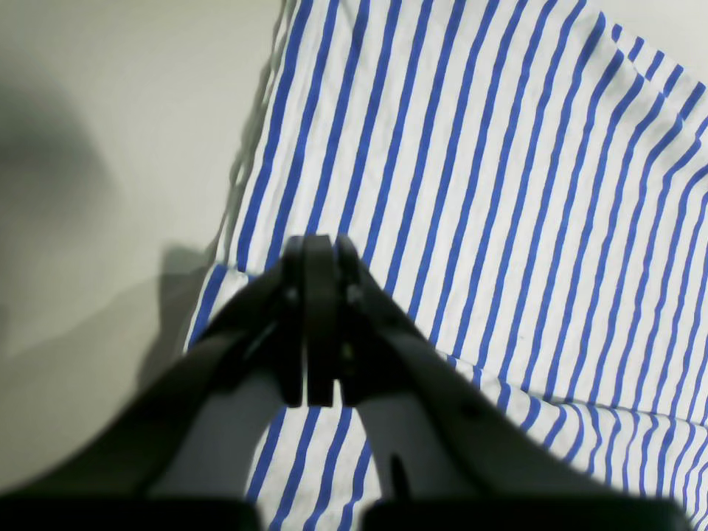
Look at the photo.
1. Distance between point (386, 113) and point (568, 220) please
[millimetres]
About 131 mm
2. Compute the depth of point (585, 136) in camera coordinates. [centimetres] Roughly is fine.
About 26 cm
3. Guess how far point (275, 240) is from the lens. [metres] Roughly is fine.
About 0.20 m
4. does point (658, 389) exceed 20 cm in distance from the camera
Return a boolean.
True
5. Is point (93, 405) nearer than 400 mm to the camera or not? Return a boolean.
True
